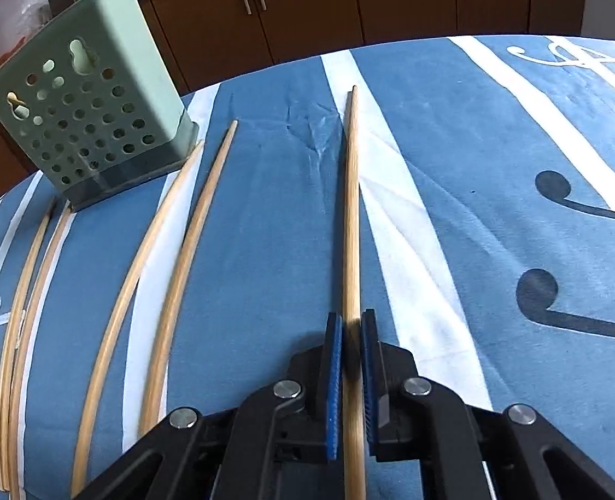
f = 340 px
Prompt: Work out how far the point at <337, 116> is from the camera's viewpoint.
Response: 0.221 m

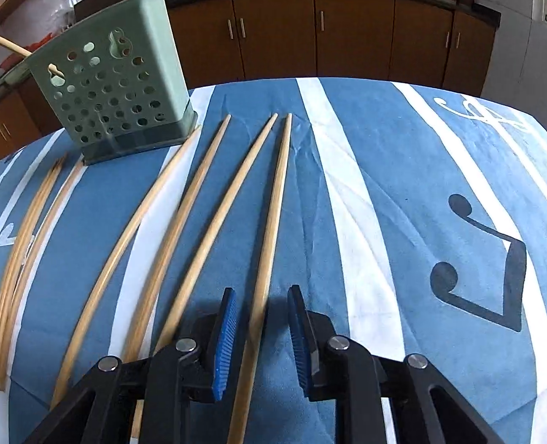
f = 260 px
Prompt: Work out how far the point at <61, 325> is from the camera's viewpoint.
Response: 0.121 m

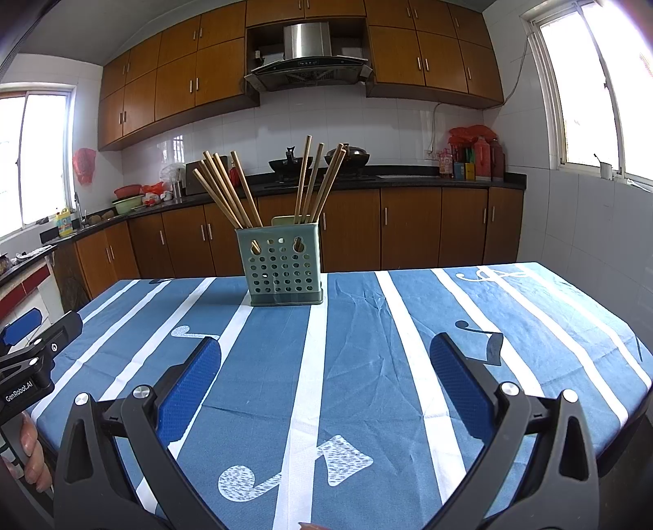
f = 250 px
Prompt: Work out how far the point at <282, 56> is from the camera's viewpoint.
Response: 1.586 m

